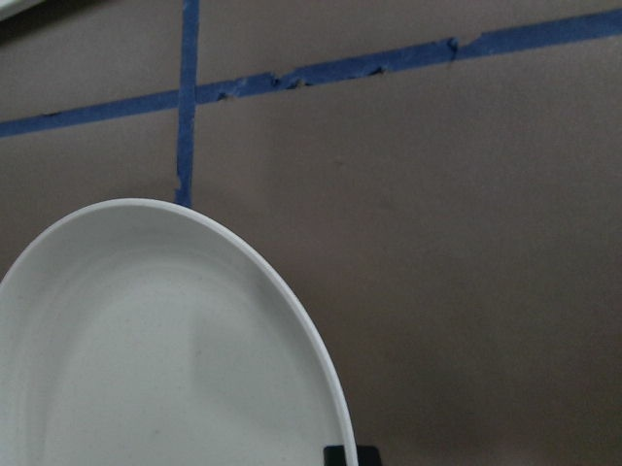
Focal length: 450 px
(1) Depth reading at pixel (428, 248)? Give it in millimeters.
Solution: Approx. 173 millimetres
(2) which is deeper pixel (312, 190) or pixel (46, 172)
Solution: Pixel (46, 172)
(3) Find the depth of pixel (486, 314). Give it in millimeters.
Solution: Approx. 162 millimetres
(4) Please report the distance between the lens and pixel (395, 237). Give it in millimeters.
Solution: Approx. 178 millimetres
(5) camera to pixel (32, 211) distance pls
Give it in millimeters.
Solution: Approx. 256 millimetres
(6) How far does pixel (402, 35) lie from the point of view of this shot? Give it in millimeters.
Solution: Approx. 185 millimetres
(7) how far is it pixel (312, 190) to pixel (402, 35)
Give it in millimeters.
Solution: Approx. 74 millimetres
